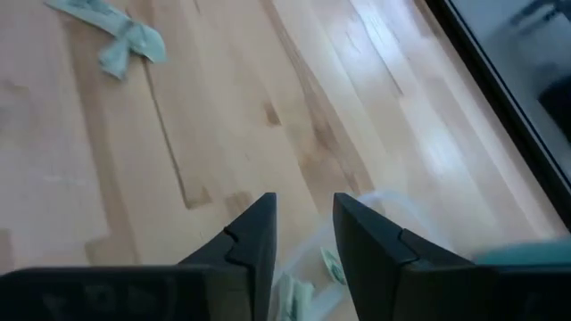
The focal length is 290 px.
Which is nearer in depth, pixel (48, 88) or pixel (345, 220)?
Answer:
pixel (345, 220)
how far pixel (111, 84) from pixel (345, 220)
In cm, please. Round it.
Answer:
19 cm
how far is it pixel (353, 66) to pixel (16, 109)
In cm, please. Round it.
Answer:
26 cm
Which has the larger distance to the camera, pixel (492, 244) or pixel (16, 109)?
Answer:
pixel (492, 244)
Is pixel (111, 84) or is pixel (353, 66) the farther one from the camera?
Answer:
pixel (353, 66)
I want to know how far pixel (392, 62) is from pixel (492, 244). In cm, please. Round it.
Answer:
20 cm
